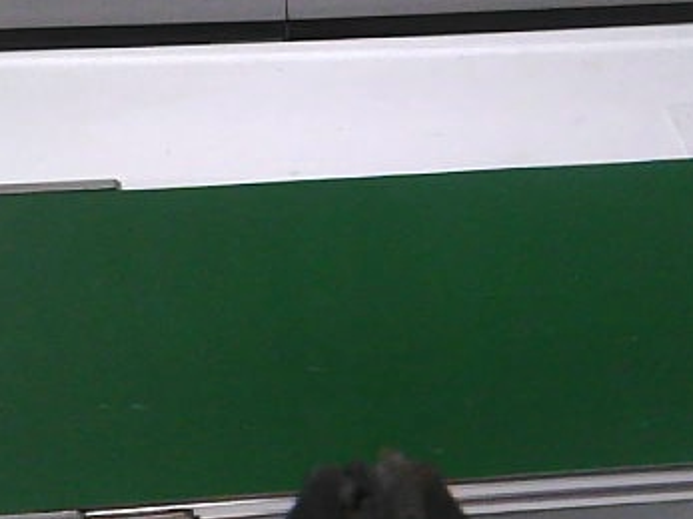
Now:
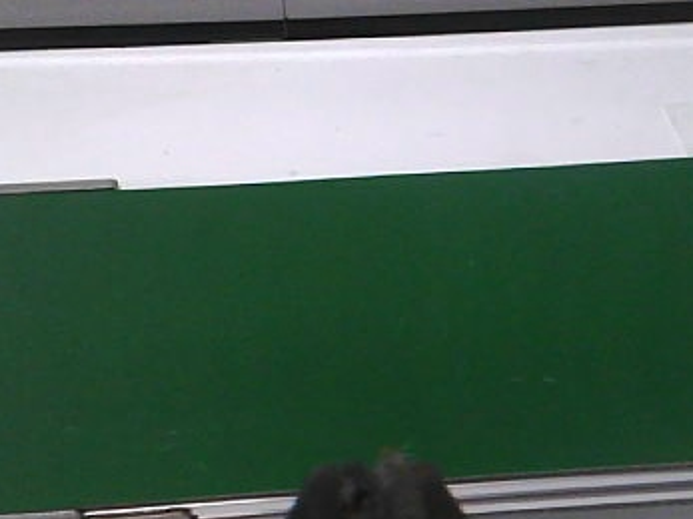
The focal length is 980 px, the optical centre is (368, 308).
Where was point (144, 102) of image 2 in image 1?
[146, 103]
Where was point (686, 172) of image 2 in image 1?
[688, 173]
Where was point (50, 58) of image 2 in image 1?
[52, 59]
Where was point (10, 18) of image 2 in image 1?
[12, 19]
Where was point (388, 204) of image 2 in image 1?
[390, 204]
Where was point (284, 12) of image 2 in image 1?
[286, 13]
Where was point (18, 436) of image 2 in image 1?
[20, 436]
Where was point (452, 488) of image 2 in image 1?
[452, 488]
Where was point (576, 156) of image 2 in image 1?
[578, 157]
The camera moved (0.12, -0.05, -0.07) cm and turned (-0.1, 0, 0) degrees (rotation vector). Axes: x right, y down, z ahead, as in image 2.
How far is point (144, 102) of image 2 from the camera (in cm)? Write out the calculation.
Same point in image 1: (146, 103)
Lens distortion: small
Without the rotation = (146, 103) rotated by (0.1, 0, 0) degrees = (146, 101)
Parallax in x = 146 − 144 = 2 px, too small to triangulate
Estimated depth ≈ 56.4 cm
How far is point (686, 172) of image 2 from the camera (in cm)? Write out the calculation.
Same point in image 1: (688, 173)
Lens distortion: small
Without the rotation = (688, 173) rotated by (0.1, 0, 0) degrees = (688, 171)
Parallax in x = 688 − 686 = 2 px, too small to triangulate
Estimated depth ≈ 43.6 cm
